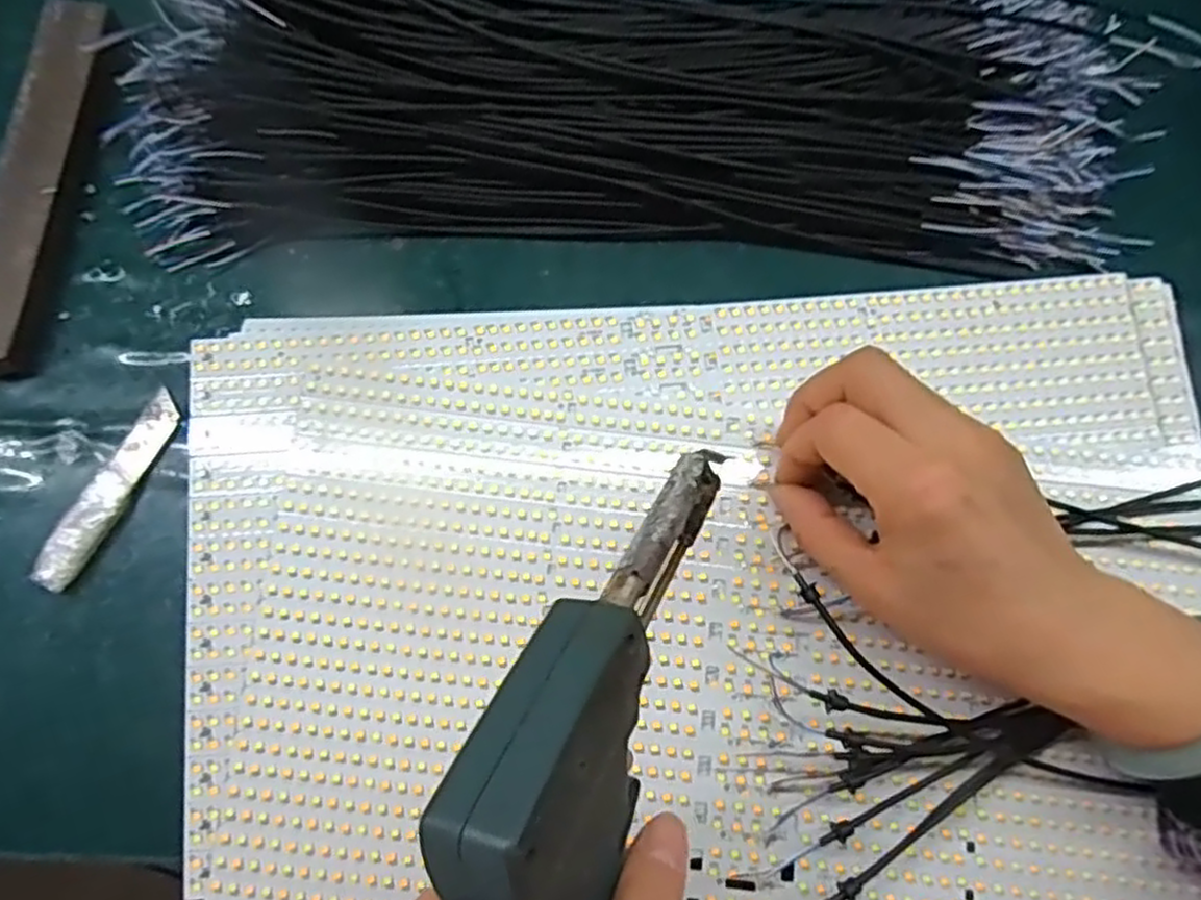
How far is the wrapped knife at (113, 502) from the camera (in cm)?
36.3
